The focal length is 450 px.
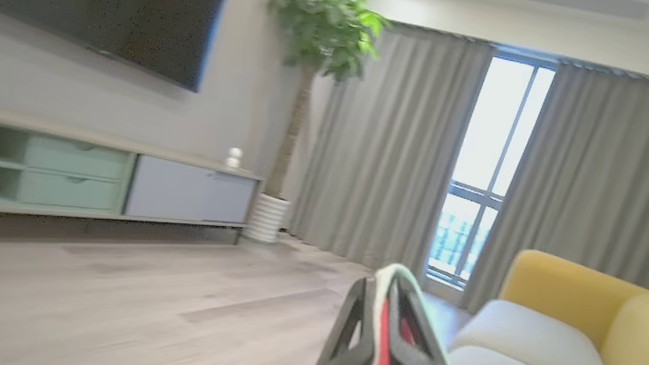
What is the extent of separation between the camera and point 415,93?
3832 millimetres

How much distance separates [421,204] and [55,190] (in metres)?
2.52

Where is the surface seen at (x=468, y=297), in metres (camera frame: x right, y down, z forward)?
(1.133, 0.896, 3.336)

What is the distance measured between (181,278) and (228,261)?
0.54 meters

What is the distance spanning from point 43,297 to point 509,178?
10.113 ft

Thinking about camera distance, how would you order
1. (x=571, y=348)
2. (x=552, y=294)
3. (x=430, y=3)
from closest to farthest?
1. (x=571, y=348)
2. (x=552, y=294)
3. (x=430, y=3)

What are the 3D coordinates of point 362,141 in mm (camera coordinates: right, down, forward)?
(336, -347, 3961)

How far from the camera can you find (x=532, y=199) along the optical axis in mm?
3241

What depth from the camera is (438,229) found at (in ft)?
12.05

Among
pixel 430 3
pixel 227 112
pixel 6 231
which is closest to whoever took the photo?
pixel 6 231

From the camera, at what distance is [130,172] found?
2.30 meters

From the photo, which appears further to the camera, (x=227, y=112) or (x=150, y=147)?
(x=227, y=112)

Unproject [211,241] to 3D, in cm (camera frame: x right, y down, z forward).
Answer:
(-72.8, 39.6, 299.5)

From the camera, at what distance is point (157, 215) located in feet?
8.12

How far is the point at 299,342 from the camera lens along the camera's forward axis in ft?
5.89

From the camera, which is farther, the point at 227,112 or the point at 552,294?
the point at 227,112

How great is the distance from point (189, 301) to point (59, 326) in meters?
0.54

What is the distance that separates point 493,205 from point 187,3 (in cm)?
250.8

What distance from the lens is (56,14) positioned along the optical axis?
212.6 cm

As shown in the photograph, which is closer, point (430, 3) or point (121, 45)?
point (121, 45)

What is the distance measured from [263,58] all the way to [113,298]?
211.8 cm

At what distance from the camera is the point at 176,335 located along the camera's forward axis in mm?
1568

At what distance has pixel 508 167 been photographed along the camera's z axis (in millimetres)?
3497
